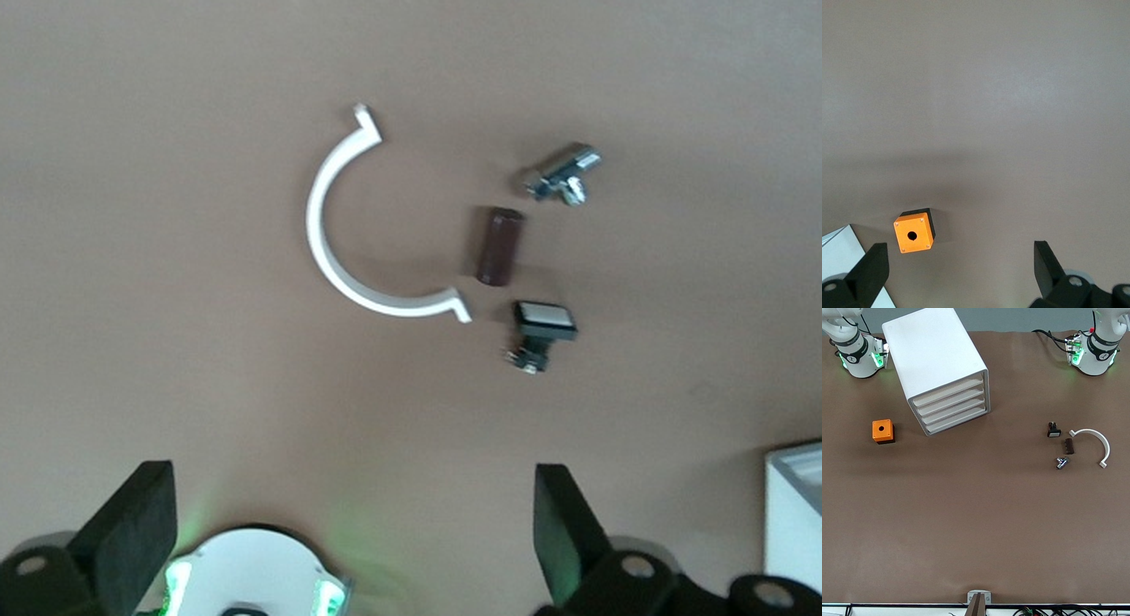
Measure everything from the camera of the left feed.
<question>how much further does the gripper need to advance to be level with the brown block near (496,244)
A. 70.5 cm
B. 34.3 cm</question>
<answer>B. 34.3 cm</answer>
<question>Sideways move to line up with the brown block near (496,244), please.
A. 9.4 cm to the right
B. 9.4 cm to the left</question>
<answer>A. 9.4 cm to the right</answer>
